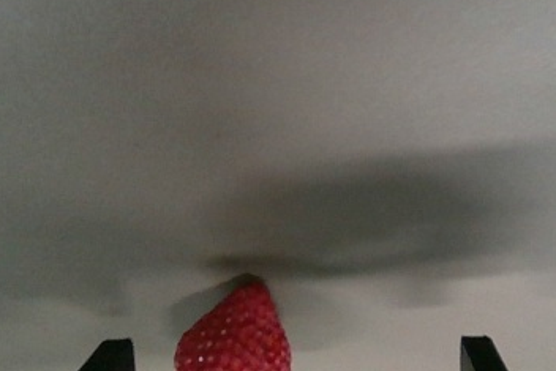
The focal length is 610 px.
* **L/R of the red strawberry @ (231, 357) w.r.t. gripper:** Left
